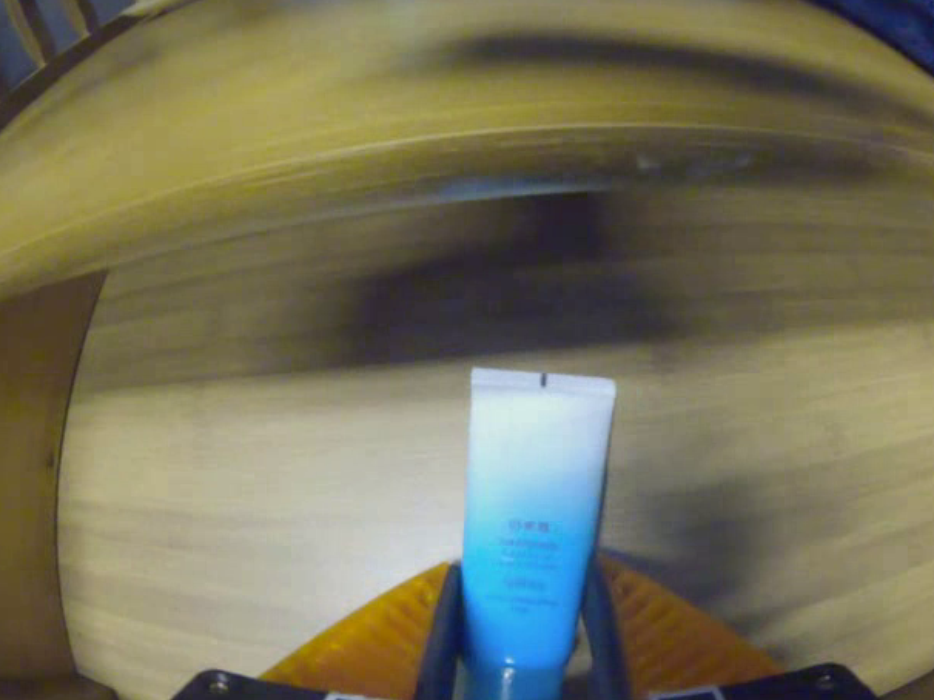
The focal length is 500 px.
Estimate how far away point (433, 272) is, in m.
0.189
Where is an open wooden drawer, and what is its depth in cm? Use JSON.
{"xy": [839, 486], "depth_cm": 15.2}
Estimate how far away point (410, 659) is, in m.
0.089
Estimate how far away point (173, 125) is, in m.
0.077
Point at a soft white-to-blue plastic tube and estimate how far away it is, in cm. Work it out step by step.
Position in the image: (530, 531)
Opposite edges: (462, 543), (593, 552)
Apparent span = √((593 - 462)² + (552 - 543)²) = 131 px
Physical span ≈ 3.4 cm
Depth = focal length × physical span / apparent span = 500 × 3.4 / 131 = 13.0 cm
